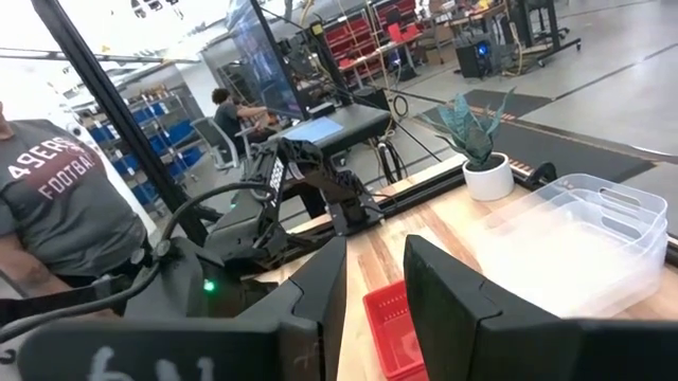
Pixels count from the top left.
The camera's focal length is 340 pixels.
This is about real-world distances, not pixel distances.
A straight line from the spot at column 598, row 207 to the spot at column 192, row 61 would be 15.6 ft long.
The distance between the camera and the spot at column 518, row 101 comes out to 12.7 ft.
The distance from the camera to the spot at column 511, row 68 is 15.4 ft.
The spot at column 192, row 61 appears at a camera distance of 14.2 ft.
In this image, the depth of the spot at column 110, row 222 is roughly 4.0 ft.
